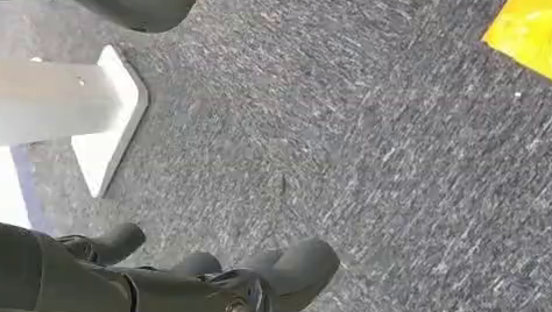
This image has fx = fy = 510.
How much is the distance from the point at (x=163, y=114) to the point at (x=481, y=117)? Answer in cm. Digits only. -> 67.7
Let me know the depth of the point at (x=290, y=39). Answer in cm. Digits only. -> 85.5
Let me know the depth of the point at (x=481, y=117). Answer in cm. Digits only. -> 63.2
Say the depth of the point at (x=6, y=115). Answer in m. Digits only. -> 1.021
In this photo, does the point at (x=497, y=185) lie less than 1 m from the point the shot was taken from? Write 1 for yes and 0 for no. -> 1
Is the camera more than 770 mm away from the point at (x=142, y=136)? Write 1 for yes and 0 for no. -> 1
